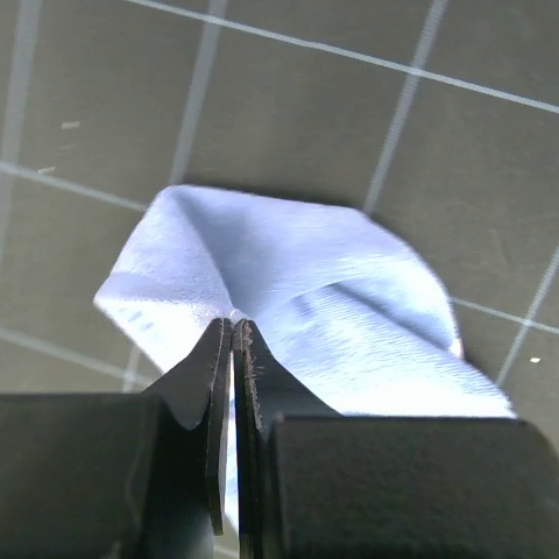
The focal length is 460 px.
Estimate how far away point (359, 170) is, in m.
0.247
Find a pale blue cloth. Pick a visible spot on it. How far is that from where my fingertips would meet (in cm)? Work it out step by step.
Where the fingertips would meet: at (231, 334), depth: about 14.9 cm
Pale blue cloth: at (346, 305), depth: about 24.1 cm
Forward = object depth - fingertip depth = 24.1 - 14.9 = 9.2 cm
Right of the fingertips: about 5.9 cm
Down from the fingertips: about -0.4 cm
Straight-line distance = sqrt(forward^2 + right^2 + down^2) = sqrt(9.2^2 + 5.9^2 + (-0.4)^2) = 10.9 cm
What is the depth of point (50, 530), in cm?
2.8
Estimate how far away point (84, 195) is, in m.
0.272
